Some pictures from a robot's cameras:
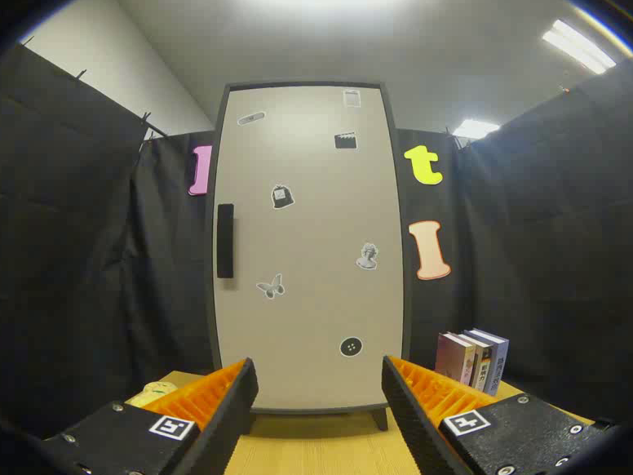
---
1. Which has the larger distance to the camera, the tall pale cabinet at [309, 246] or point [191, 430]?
tall pale cabinet at [309, 246]
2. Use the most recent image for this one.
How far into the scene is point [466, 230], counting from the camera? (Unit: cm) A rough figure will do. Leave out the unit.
100
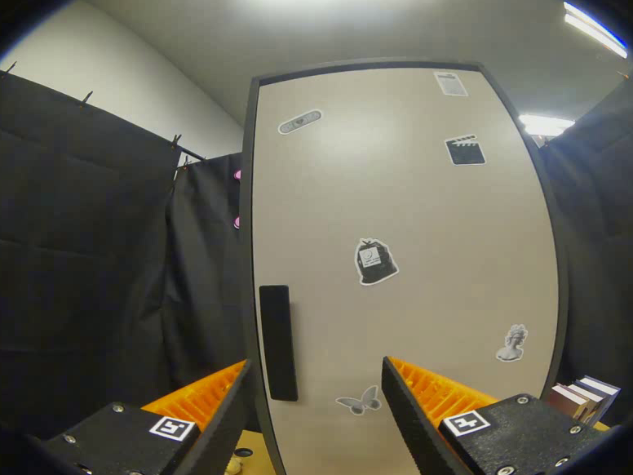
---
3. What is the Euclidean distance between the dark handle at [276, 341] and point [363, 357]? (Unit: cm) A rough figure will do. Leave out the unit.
9
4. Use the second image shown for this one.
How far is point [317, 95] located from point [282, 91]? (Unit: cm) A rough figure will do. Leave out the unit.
5
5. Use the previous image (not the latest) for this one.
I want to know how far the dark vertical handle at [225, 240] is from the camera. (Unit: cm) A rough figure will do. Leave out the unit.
42
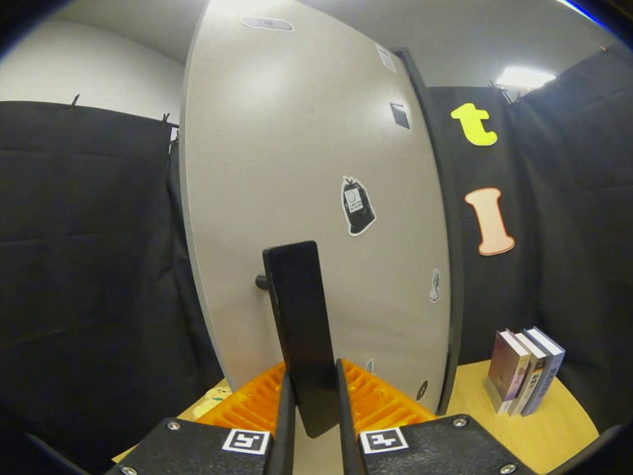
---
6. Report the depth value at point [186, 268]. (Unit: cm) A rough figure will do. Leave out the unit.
51
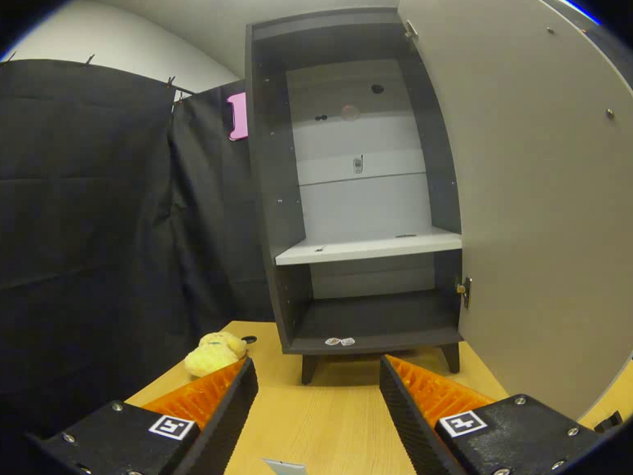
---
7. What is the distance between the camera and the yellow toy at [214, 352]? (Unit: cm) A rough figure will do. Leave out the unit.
22
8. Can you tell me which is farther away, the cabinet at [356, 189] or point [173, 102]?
point [173, 102]
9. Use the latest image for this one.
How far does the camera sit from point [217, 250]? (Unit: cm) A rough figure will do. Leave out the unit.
48
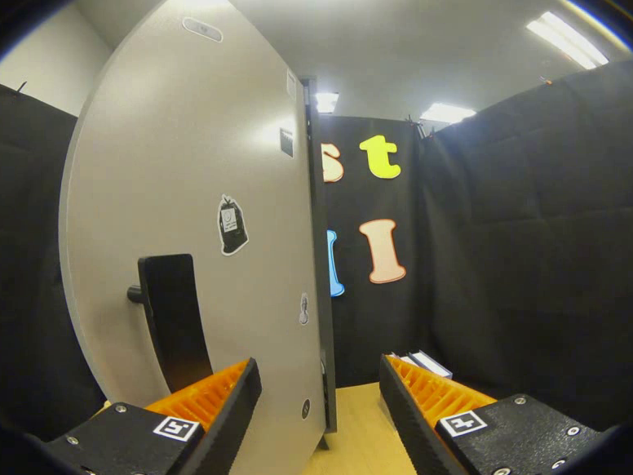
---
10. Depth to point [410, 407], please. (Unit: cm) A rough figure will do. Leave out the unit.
8
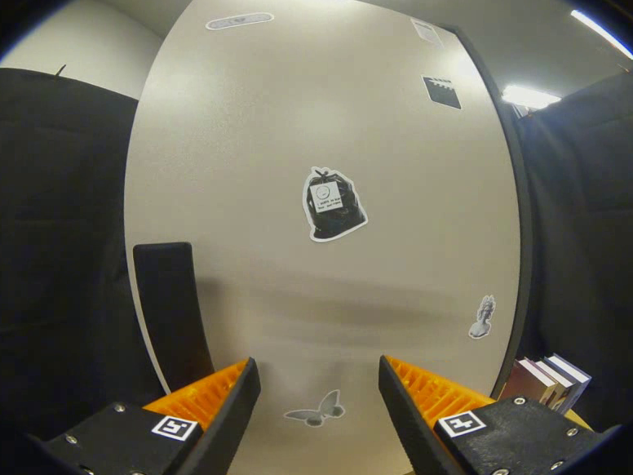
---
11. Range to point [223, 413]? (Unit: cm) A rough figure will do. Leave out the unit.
8
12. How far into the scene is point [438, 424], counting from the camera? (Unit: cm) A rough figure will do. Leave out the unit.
6
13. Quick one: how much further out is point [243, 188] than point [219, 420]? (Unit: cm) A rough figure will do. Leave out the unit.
8
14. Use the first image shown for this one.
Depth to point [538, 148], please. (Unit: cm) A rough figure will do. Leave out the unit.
73
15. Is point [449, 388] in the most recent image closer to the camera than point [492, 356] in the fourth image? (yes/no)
yes
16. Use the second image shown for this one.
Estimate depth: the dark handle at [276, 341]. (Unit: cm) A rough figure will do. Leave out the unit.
24
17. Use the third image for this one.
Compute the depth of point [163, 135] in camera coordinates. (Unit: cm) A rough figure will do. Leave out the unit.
56
